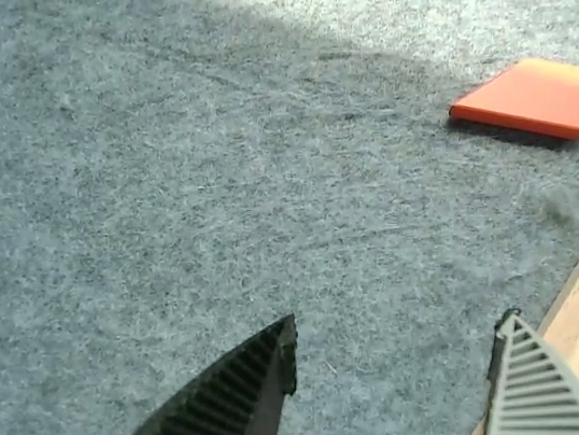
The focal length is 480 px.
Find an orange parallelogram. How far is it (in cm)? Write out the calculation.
Location: (551, 96)
Edge pixels: (544, 135), (557, 63)
Span in the image = sqrt((557 - 544)^2 + (135 - 63)^2) = 73 px
True span: about 2.7 cm
Depth = focal length * true span / span in the image = 480 * 2.7 / 73 = 17.8 cm
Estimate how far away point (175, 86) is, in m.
0.191
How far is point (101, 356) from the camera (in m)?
0.174
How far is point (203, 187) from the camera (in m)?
0.184
